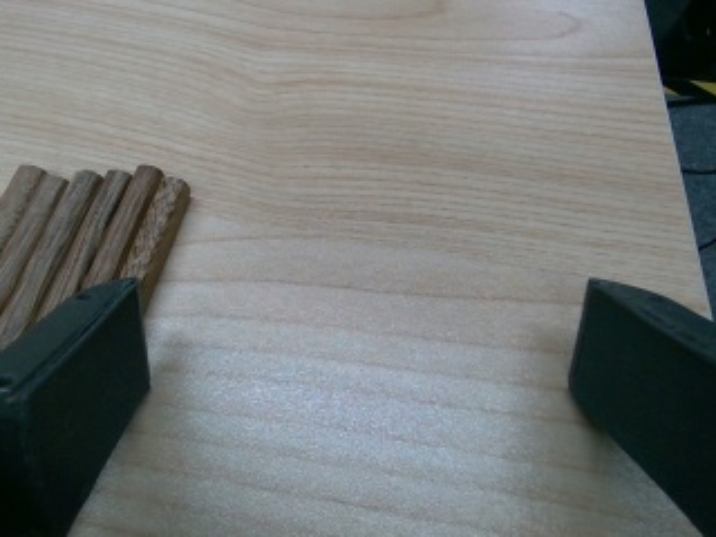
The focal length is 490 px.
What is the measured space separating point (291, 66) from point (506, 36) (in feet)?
0.220

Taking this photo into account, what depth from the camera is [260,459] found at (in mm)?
92

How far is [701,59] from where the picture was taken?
107.6 centimetres

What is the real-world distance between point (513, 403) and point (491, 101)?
84mm

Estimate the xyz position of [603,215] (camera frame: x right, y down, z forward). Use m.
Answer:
(0.060, -0.013, 0.124)

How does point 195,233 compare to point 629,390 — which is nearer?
point 629,390

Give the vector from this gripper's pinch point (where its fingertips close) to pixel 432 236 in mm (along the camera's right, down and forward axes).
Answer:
(19, -14, 5)

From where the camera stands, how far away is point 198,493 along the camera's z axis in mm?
88

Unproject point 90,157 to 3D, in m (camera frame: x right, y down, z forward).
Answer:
(-0.070, -0.029, 0.122)

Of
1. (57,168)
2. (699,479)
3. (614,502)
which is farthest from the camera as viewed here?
(57,168)

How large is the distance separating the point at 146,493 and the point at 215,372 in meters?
0.025

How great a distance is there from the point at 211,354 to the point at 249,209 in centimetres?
3.7

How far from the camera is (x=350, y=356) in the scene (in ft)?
0.336

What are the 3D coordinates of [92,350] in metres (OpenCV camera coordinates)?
(-0.038, 0.012, 0.066)

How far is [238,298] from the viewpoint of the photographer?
10.6cm

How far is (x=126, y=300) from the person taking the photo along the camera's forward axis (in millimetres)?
76

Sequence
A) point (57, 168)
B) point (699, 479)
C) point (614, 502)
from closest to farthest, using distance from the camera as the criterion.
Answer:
point (699, 479) → point (614, 502) → point (57, 168)

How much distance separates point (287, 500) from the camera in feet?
0.292

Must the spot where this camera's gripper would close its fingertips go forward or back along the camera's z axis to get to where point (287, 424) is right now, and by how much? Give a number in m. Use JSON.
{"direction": "back", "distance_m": 0.018}

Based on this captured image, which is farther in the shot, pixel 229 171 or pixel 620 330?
pixel 229 171

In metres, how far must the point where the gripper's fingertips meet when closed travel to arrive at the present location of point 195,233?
0.040

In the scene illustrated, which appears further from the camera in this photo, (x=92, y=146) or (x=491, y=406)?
(x=92, y=146)

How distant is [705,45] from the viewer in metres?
1.084

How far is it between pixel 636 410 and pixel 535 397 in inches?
1.08

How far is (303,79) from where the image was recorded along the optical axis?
0.140m

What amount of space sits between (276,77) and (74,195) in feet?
0.215

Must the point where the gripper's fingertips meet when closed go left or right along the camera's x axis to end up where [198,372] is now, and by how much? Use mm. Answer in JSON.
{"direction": "left", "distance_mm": 32}
